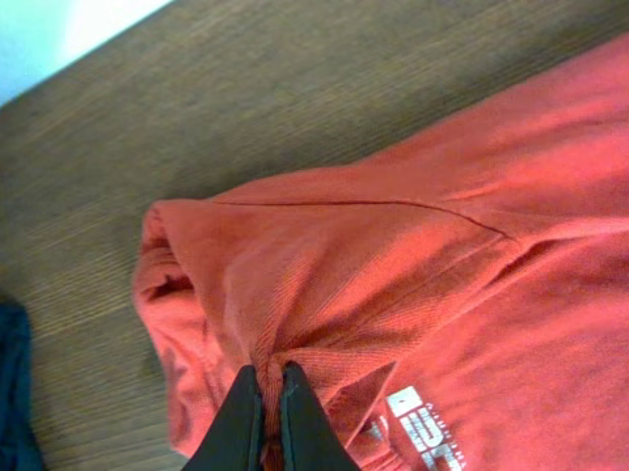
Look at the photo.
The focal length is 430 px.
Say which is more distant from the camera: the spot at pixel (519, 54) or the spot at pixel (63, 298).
The spot at pixel (63, 298), by depth.
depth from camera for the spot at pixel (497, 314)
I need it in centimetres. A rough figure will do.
Somewhere near 20 cm.
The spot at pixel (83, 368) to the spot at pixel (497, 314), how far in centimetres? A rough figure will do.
Roughly 23 cm.
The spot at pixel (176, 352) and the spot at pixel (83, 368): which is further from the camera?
Farther: the spot at pixel (83, 368)
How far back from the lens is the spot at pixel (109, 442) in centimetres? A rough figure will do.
Close to 24 cm.
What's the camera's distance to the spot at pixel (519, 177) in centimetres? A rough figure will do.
Somewhere near 18 cm.
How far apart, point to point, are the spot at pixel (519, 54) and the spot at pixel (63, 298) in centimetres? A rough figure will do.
The distance is about 28 cm.
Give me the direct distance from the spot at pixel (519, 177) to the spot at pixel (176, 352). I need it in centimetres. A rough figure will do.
I get 17 cm.
